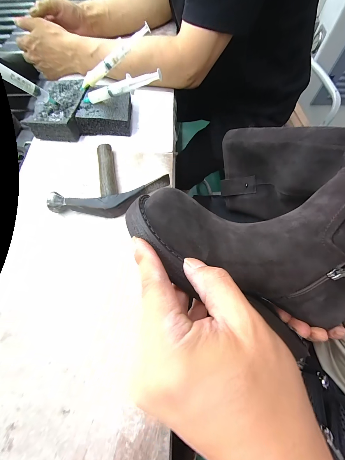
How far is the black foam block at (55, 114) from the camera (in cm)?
36.4
